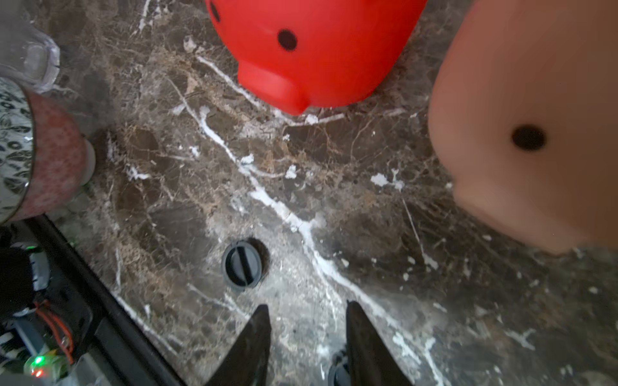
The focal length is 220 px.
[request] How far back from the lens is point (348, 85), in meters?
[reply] 0.098 meters
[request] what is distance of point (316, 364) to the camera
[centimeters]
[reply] 15.2 centimeters
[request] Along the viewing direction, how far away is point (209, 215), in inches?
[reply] 7.2 inches
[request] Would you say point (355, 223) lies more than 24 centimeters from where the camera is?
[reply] No
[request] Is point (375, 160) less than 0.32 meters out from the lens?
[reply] Yes
